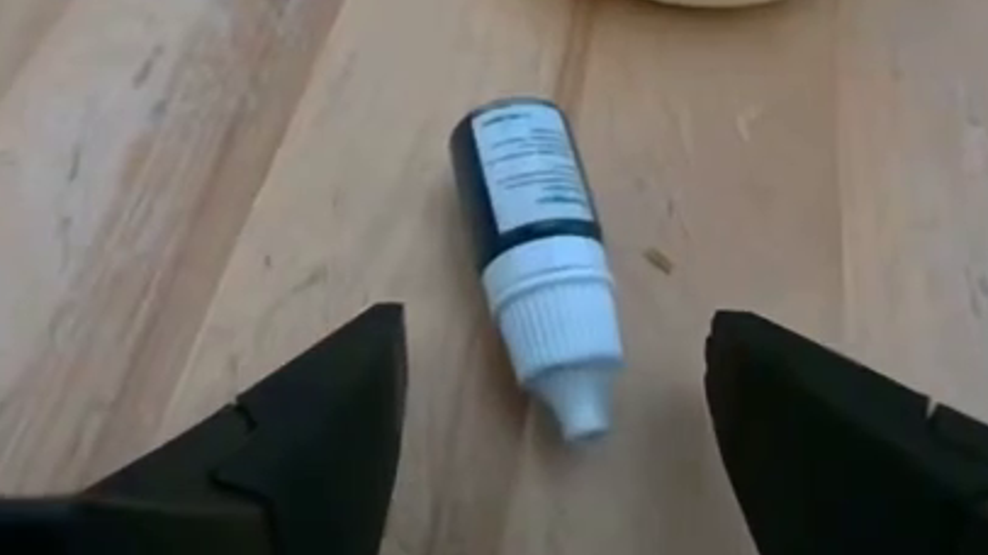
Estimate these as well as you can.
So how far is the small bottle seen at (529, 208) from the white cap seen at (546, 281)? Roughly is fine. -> 1 cm.
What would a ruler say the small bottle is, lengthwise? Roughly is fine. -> 5 cm.
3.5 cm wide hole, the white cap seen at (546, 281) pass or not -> Yep.
